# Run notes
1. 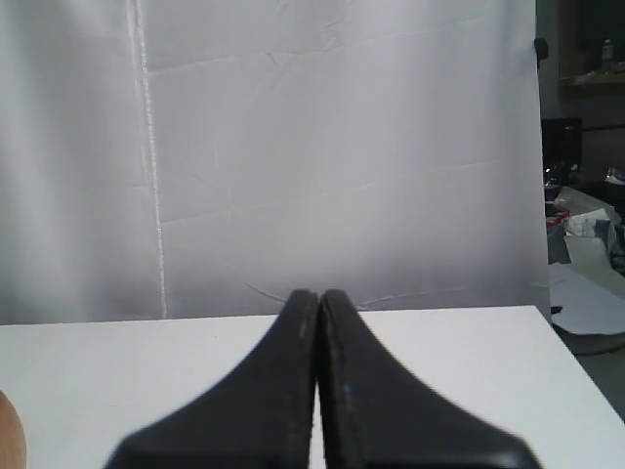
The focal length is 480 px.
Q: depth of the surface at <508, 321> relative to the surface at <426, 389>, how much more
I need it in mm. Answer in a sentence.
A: Subtracting the depth of the surface at <426, 389> from that of the surface at <508, 321> gives 591 mm.
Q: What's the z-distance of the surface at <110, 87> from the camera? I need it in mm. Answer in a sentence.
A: Looking through the camera, the surface at <110, 87> is about 789 mm away.
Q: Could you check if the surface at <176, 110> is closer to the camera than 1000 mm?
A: yes
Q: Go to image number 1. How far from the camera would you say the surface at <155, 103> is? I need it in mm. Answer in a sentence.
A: In camera coordinates, the surface at <155, 103> has a depth of 799 mm.
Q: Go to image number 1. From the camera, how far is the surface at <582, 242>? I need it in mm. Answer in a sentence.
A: The camera is separated from the surface at <582, 242> by 2518 mm.
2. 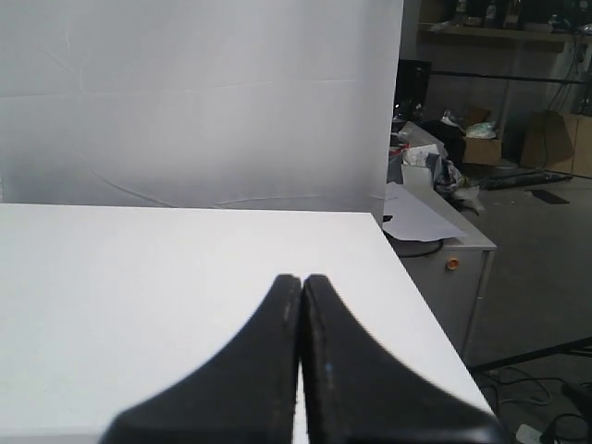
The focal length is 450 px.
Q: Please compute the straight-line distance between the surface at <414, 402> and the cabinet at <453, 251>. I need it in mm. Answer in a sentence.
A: A straight line from the surface at <414, 402> to the cabinet at <453, 251> would be 973 mm long.
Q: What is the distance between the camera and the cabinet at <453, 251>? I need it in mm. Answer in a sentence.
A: The z-distance from the camera to the cabinet at <453, 251> is 976 mm.
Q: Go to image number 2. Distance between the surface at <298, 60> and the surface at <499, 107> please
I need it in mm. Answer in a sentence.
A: Taking depth into account, the surface at <298, 60> and the surface at <499, 107> are 3360 mm apart.
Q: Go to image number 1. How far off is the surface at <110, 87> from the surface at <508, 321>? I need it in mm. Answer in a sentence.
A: The surface at <508, 321> and the surface at <110, 87> sit about 705 mm from each other.
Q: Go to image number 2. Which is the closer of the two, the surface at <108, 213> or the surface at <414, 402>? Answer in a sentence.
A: Between the surface at <108, 213> and the surface at <414, 402>, the one closer to the camera is the surface at <414, 402>.
